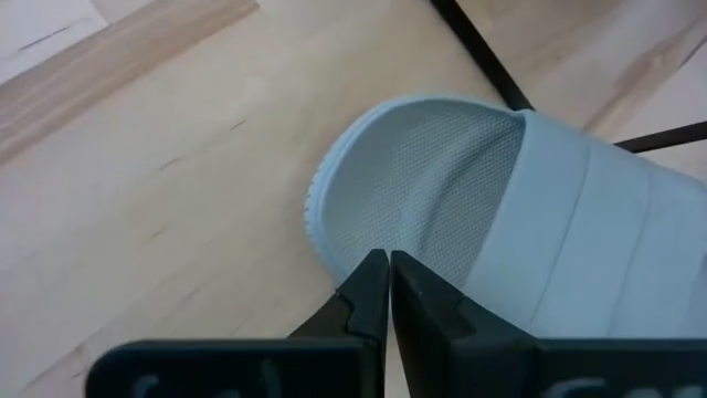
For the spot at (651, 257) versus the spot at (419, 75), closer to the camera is the spot at (651, 257).
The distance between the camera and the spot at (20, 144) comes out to 12 centimeters.
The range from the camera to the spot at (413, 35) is 18 centimeters.
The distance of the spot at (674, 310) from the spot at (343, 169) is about 12 centimeters.
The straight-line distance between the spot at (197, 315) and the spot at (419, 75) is 14 centimeters.
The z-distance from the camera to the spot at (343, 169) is 13 centimeters.
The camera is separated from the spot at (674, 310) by 12 centimeters.
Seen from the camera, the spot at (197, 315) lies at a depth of 13 centimeters.
